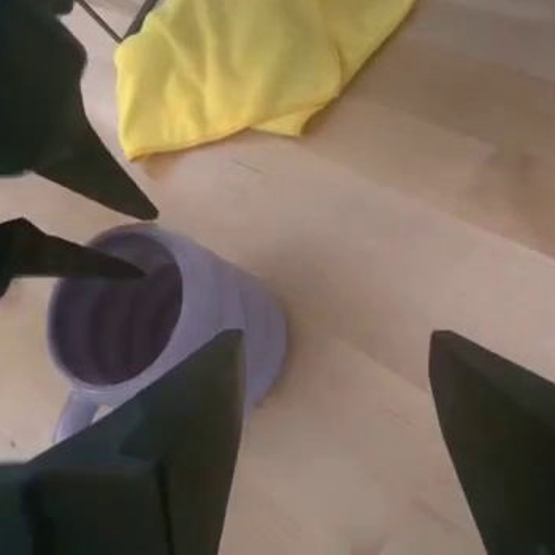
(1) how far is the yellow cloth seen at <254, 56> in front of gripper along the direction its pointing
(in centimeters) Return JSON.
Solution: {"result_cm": 28.8}
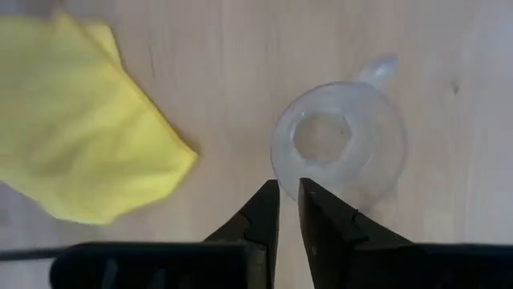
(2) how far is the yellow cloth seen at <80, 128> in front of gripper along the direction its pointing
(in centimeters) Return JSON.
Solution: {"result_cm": 11.3}
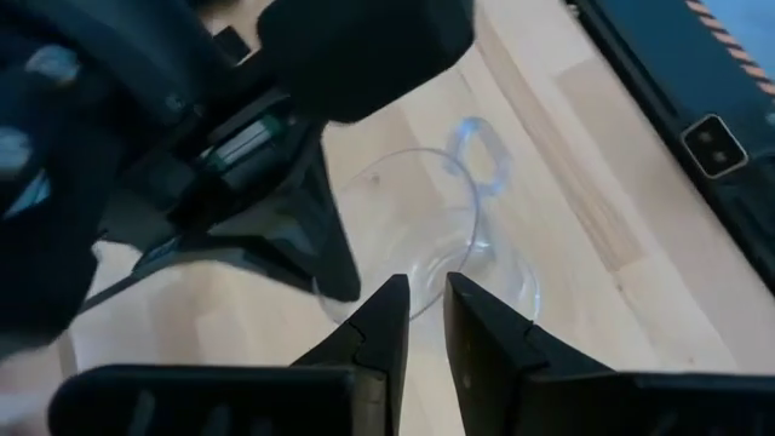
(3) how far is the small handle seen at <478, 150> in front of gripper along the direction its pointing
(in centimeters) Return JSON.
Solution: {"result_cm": 27.3}
